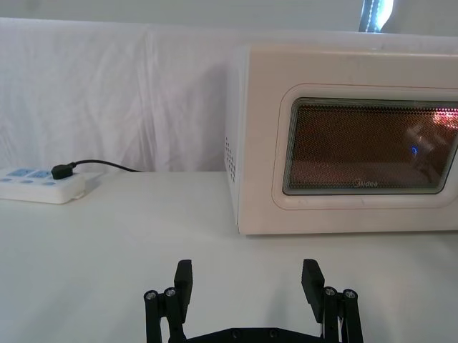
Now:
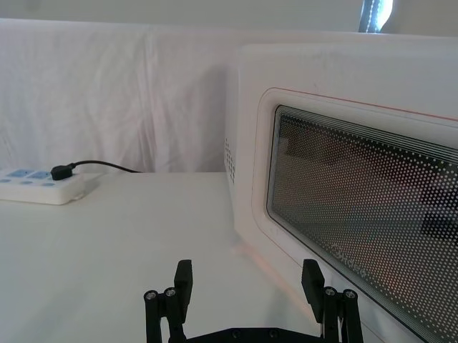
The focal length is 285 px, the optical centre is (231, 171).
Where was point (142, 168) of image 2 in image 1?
[142, 167]
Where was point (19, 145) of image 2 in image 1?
[19, 144]
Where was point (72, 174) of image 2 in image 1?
[73, 173]
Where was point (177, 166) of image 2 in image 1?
[177, 165]
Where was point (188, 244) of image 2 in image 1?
[189, 242]
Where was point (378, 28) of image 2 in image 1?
[378, 27]
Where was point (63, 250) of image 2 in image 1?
[64, 249]
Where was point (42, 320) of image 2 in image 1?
[44, 318]
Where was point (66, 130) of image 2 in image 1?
[67, 129]
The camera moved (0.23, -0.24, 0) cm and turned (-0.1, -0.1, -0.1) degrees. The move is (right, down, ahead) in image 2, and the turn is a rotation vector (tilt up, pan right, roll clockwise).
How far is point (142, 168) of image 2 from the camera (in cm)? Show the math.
Same point in image 1: (142, 167)
Lens distortion: small
With the camera's turn undone = (142, 167) rotated by (0.1, 0.1, 0.1) degrees = (143, 166)
Parallax in y = 166 - 168 = -2 px, too small to triangulate
Depth: about 68.5 cm
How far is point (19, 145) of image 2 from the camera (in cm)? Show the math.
Same point in image 1: (19, 144)
Lens distortion: small
With the camera's turn undone = (19, 144) rotated by (0.1, 0.1, 0.1) degrees = (20, 143)
Parallax in y = 143 - 145 = -2 px, too small to triangulate
Depth: about 63.8 cm
